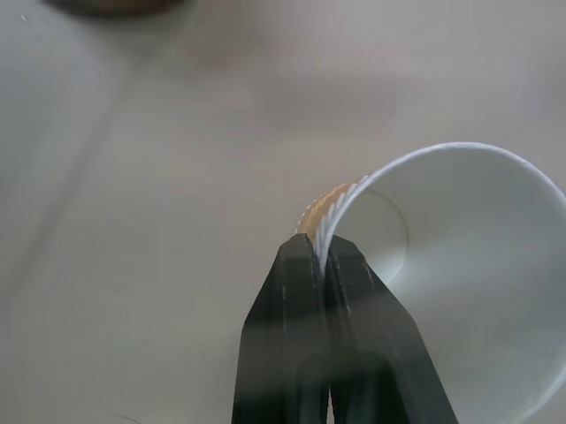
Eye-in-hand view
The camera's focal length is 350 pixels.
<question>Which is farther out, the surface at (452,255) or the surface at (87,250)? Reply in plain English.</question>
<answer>The surface at (87,250), I'd say.</answer>
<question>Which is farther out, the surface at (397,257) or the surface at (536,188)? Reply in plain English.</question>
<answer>The surface at (397,257), I'd say.</answer>
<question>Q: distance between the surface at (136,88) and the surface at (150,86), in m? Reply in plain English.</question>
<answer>I'd say 0.006 metres.</answer>
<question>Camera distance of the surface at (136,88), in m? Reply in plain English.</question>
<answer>0.160 metres or so.</answer>
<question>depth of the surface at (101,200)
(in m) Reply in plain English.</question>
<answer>Close to 0.161 metres.</answer>
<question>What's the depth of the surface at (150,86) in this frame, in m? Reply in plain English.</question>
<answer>Close to 0.162 metres.</answer>
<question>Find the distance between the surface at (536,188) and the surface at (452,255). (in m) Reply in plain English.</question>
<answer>~0.053 metres</answer>
